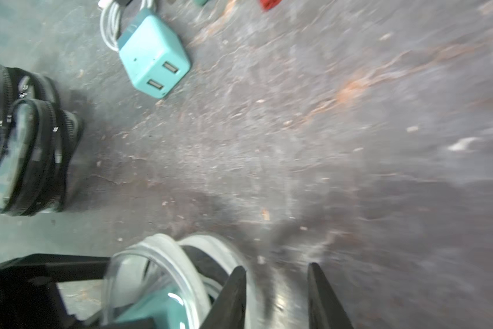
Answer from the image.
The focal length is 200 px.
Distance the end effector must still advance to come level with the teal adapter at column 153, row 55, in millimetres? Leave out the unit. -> 92
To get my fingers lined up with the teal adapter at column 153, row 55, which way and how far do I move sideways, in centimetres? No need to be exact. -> 9 left
